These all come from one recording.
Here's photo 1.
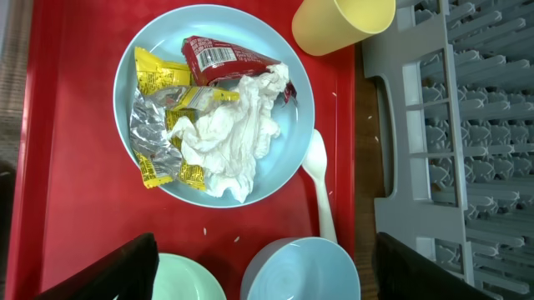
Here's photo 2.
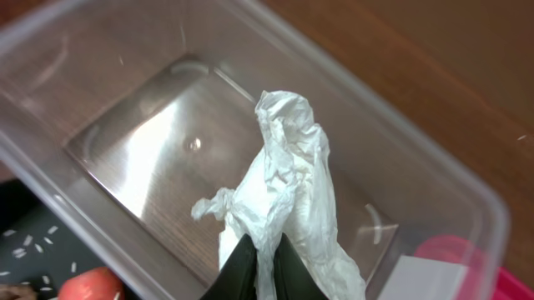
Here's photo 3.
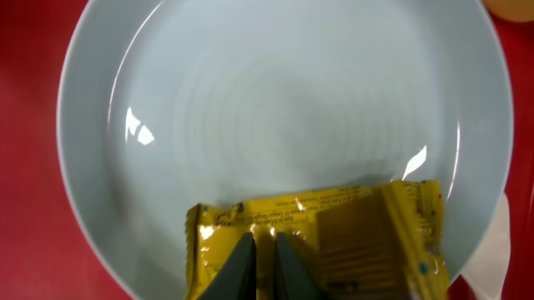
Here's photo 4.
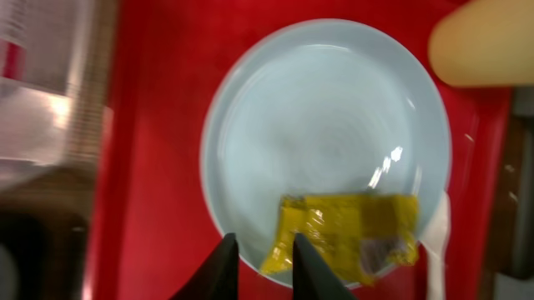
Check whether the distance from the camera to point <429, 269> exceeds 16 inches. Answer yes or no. no
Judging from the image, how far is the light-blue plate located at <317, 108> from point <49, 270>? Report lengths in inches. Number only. 8.0
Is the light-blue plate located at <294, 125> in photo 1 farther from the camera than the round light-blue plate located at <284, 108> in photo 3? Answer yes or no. yes
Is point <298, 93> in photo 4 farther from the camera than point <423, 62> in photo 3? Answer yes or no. yes
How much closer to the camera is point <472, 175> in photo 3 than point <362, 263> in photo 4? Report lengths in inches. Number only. 2.2
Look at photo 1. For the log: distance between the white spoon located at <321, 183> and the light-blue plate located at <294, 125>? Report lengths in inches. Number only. 2.7
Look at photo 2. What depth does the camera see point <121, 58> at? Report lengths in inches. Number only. 9.7
